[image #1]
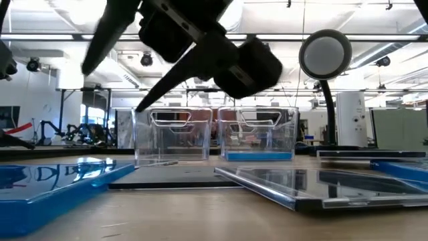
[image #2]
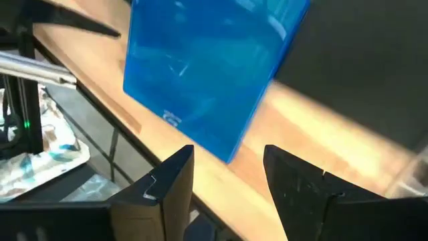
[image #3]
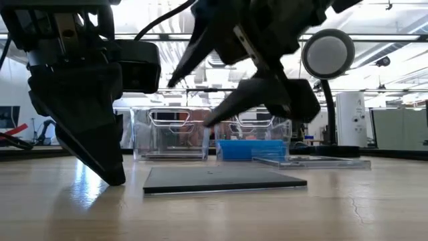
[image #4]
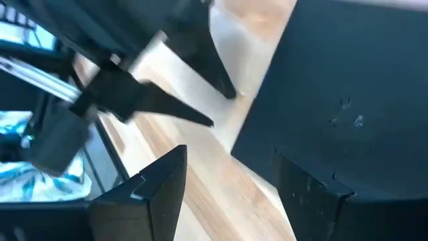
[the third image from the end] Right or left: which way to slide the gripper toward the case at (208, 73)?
left

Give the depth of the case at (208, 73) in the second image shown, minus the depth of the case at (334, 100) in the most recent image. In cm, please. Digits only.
3.2

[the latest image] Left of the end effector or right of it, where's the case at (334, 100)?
right

